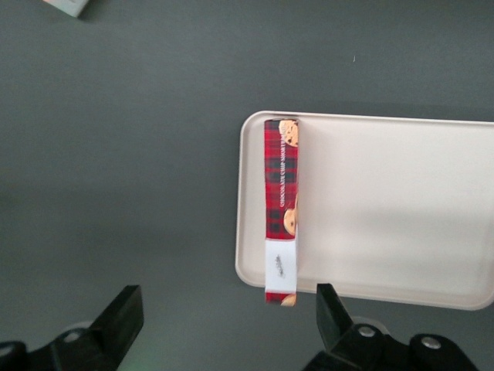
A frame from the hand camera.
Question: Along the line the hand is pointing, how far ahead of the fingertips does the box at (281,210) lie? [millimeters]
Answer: 203

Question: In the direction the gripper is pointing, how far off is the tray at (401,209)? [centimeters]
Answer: 24

